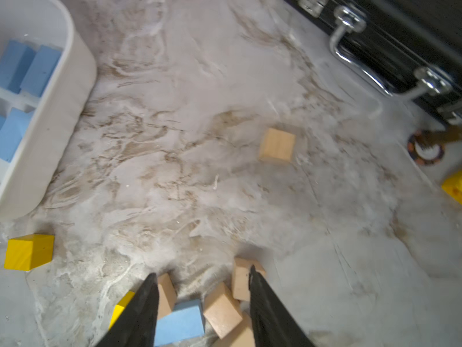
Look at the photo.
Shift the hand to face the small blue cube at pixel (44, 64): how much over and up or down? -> That's 8.2 inches left and 3.6 inches up.
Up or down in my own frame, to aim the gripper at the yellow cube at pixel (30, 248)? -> To aim directly at the yellow cube at pixel (30, 248), the end effector must shift, in its own frame, down.
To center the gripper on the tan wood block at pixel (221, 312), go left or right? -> Confirmed: right.
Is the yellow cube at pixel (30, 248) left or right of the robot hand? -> Looks like left.
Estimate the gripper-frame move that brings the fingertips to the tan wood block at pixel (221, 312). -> It's 0.6 inches right, 4.5 inches down and 2.1 inches forward.
